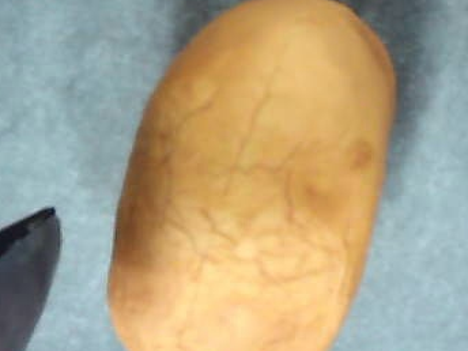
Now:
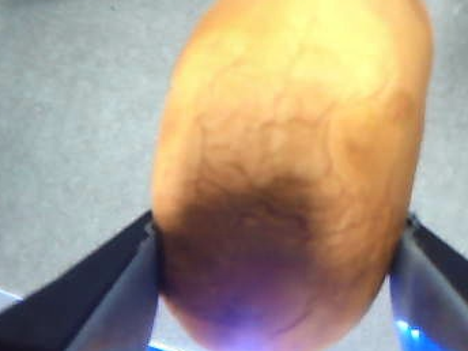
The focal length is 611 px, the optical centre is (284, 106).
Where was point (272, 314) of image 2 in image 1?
moved
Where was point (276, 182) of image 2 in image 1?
moved
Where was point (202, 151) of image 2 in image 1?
moved
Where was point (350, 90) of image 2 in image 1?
moved
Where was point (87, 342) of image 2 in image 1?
on the gripper
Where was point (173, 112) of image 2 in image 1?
moved
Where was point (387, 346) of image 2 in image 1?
out of view
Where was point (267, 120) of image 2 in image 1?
moved
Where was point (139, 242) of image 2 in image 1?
on the gripper
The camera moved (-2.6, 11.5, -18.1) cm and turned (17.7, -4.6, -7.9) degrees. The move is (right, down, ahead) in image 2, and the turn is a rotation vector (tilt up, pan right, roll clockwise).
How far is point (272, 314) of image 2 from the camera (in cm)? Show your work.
Same point in image 1: it moved, so can't triangulate
Estimated depth ≈ 11.3 cm
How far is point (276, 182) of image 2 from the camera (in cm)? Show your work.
Same point in image 1: it moved, so can't triangulate
Estimated depth ≈ 10.7 cm
